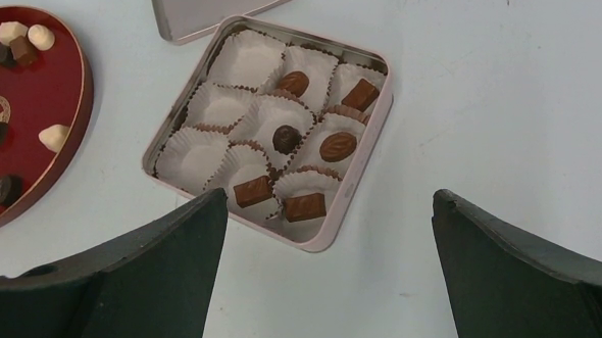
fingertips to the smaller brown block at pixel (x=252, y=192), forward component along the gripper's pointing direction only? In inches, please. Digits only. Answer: 4.6
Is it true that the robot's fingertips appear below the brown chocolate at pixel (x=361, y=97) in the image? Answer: Yes
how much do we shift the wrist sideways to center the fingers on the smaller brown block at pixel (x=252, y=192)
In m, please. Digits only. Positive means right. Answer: -0.070
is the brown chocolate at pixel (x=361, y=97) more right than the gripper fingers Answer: Yes
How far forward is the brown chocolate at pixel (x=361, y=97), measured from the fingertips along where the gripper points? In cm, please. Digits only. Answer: 19.5
